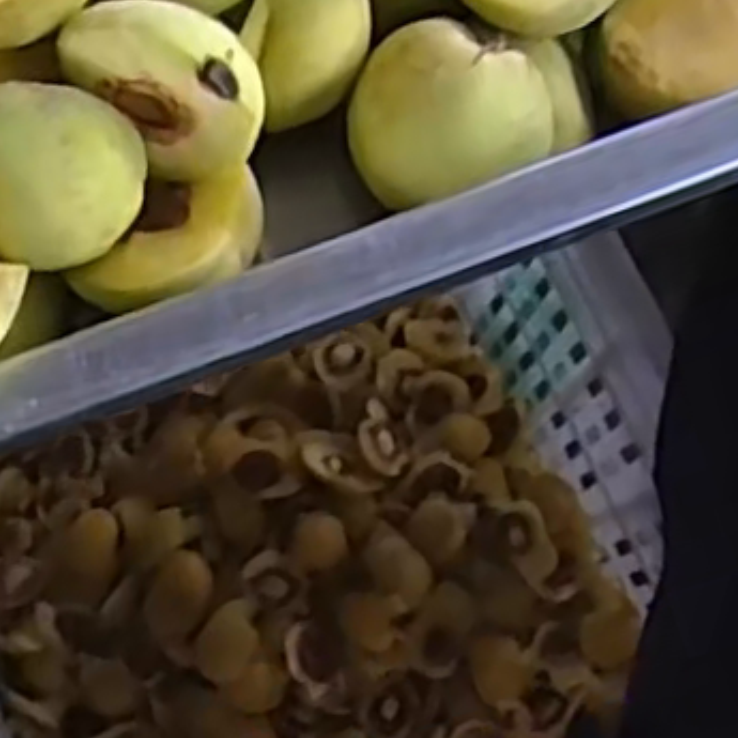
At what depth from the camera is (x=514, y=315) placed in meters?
0.640

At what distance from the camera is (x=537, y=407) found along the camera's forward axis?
669mm

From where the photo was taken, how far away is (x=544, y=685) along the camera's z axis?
0.622m

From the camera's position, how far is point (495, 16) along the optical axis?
0.374 meters

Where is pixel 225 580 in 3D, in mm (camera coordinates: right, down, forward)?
(-74, 109, 646)

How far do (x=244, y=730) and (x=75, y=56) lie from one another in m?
0.400

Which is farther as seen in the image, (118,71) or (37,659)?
(37,659)

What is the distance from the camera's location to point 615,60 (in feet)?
1.289

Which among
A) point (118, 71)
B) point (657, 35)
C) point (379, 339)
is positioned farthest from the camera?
point (379, 339)

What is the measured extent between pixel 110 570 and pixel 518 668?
213mm

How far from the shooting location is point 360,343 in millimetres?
690

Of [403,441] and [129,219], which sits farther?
[403,441]

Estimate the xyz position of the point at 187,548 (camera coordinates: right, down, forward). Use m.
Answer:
(-0.094, 0.093, 0.647)

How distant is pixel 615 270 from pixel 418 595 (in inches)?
7.95

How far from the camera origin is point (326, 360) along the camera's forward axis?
2.236ft

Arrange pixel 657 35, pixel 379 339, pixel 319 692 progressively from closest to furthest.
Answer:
pixel 657 35 < pixel 319 692 < pixel 379 339

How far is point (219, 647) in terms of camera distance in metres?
0.626

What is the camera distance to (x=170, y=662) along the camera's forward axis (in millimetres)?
644

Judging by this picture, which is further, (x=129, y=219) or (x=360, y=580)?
(x=360, y=580)

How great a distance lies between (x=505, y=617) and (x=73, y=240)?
39.1 centimetres

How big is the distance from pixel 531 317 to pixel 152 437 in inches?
8.54

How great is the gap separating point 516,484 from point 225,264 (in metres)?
0.351

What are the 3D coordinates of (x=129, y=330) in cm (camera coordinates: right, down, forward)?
(-6.3, -1.0, 32.9)
